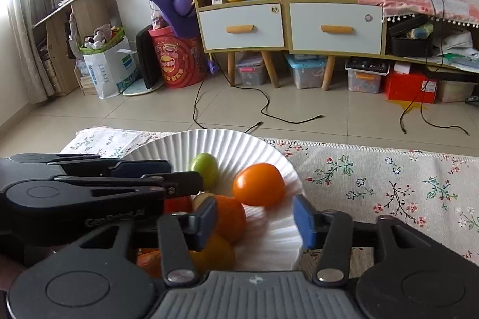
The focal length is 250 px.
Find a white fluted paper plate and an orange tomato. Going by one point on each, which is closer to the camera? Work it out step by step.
White fluted paper plate: pixel (236, 146), depth ≈ 24.1 cm
Orange tomato: pixel (259, 184), depth ≈ 17.2 cm
Depths: 17.2 < 24.1
Closer to the camera: orange tomato
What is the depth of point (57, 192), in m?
0.09
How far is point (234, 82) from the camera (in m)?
1.22
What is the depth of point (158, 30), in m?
1.13
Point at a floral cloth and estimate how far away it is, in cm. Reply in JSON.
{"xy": [410, 191], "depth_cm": 21.6}
